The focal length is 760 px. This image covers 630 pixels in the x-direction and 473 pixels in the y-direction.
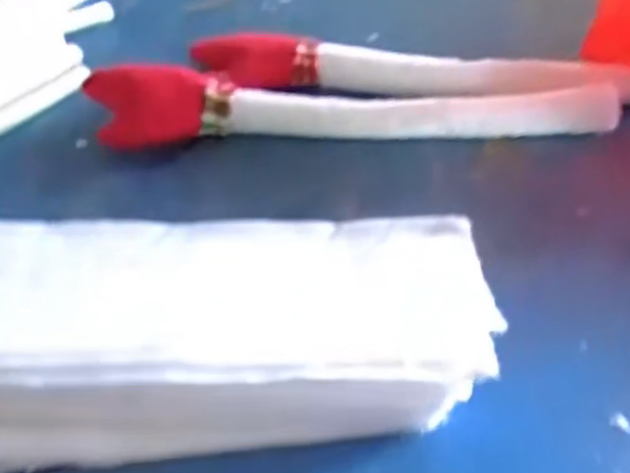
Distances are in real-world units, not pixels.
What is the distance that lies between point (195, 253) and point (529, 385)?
203mm

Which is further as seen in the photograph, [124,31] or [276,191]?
[124,31]

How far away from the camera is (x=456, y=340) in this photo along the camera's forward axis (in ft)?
1.264

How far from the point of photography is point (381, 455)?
1.326ft

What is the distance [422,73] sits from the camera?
595 mm

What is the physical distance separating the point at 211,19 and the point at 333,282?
0.375 m

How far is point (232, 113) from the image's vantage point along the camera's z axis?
572 millimetres

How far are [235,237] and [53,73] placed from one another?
0.298 m

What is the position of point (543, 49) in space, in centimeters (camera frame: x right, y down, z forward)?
(21.3, -17.4, 70.3)

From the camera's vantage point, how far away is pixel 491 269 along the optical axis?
0.483 m

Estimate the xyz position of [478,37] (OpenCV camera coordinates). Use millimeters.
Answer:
(155, -188, 717)

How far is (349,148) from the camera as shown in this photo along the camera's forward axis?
0.577 meters

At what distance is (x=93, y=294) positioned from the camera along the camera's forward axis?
40.4 cm

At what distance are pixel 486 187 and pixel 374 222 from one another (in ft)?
0.428

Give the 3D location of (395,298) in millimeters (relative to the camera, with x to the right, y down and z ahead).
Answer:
(44, 34, 409)

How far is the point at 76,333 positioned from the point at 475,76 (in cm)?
36.0

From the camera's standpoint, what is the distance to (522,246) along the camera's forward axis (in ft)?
1.630

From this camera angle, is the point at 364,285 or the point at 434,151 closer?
the point at 364,285

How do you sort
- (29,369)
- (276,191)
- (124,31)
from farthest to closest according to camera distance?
(124,31) → (276,191) → (29,369)

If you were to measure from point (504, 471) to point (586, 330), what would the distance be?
0.111m

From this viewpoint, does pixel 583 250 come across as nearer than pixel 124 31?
Yes

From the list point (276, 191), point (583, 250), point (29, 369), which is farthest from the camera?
point (276, 191)

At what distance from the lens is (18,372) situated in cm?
37.3
